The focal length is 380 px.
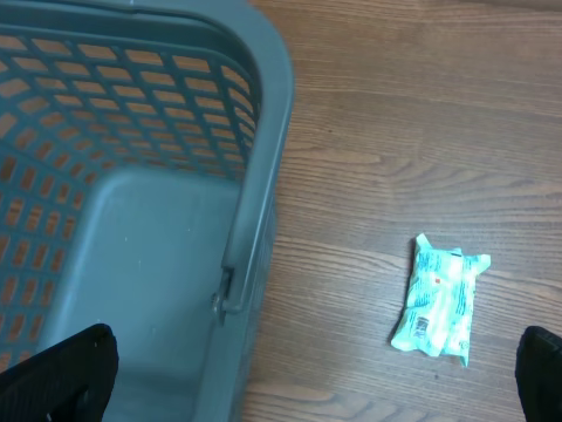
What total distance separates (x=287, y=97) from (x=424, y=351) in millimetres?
316

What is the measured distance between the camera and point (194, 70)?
0.27 metres

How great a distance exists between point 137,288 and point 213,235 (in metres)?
0.11

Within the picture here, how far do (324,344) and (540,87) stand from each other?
427mm

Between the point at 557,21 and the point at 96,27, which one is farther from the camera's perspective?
the point at 557,21

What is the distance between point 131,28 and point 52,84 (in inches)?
5.25

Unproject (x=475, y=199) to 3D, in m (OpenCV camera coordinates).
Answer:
(0.236, -0.013, 0.442)

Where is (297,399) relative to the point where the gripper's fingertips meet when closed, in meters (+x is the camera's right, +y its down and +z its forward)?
(0.012, 0.172, 0.319)

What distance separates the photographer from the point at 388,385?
404 millimetres

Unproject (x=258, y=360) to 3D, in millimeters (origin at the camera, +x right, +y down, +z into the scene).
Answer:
(-25, 168, 430)

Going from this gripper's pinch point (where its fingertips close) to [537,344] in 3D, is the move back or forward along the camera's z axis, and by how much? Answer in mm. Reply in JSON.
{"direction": "back", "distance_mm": 18}

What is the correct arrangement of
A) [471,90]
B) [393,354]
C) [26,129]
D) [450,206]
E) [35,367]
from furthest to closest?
[471,90], [450,206], [393,354], [26,129], [35,367]

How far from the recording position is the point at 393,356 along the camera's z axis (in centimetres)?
41.0

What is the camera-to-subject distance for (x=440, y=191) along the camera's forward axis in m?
0.45

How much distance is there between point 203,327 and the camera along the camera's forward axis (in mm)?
439

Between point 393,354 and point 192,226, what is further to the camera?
point 192,226

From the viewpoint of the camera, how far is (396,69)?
19.79 inches

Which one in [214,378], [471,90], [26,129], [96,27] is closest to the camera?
[214,378]

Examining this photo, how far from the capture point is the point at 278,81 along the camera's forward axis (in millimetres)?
200

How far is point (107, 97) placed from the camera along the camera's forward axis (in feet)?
1.07

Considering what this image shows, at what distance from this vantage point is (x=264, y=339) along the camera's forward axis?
43.5 cm

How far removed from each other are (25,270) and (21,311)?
0.143ft

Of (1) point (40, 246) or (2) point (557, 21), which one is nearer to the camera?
(1) point (40, 246)

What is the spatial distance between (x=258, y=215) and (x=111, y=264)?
1.161ft

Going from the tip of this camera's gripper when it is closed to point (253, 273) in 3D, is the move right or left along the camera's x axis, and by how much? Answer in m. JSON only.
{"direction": "left", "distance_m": 0.020}

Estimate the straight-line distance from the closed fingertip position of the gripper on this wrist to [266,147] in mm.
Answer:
117

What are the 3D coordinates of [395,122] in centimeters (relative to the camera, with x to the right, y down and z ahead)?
(14.8, -11.5, 48.3)
